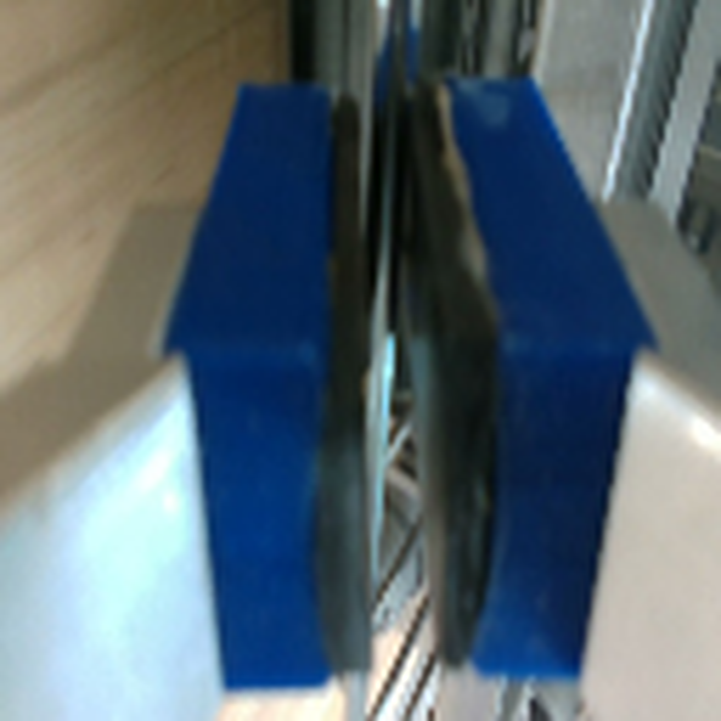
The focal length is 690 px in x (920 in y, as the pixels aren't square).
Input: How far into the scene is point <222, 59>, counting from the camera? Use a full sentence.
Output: The range from the camera to point <222, 59> is 7.4 inches.
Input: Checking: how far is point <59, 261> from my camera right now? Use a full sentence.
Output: Along the camera's viewing axis, point <59, 261> is 6.3 inches out.
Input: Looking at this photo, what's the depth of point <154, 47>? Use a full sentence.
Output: Seen from the camera, point <154, 47> lies at a depth of 6.6 inches.
